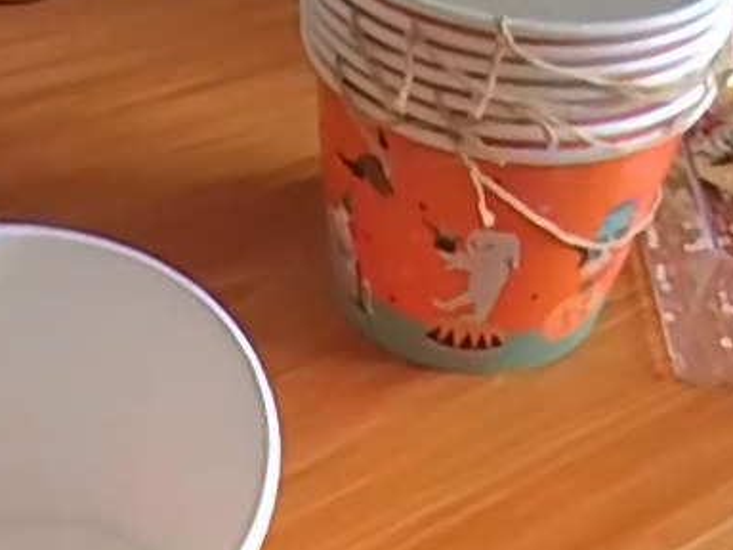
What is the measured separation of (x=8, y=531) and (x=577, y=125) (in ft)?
0.783

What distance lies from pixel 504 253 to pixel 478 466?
8.9cm

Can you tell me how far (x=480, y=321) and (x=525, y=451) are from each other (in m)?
0.056

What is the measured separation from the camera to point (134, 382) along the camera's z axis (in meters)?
0.418

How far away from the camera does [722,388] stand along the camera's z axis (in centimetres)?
51.1

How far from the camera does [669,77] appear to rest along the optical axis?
399 mm

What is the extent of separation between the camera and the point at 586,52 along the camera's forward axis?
37.4cm

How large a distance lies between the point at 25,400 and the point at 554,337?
220 millimetres

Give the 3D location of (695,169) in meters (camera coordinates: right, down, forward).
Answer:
(0.168, -0.054, 0.599)

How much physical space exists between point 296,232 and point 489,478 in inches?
6.44

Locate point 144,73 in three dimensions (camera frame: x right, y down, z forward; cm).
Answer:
(-12.4, -11.3, 65.0)

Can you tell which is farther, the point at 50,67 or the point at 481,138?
the point at 50,67

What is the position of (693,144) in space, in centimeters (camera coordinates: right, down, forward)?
(17.0, -6.8, 60.7)

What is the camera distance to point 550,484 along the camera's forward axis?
1.551 ft

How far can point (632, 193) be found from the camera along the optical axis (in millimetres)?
455

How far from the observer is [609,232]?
0.461m

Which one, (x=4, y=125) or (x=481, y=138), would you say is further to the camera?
(x=4, y=125)

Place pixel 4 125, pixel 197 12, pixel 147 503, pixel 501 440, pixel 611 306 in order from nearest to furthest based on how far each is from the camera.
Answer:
pixel 147 503 → pixel 501 440 → pixel 611 306 → pixel 4 125 → pixel 197 12

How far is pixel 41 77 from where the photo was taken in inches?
25.07

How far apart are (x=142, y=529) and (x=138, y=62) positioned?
31.6 centimetres

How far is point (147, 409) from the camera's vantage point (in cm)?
42.0

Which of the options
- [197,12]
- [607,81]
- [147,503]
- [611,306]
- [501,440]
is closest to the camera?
[607,81]
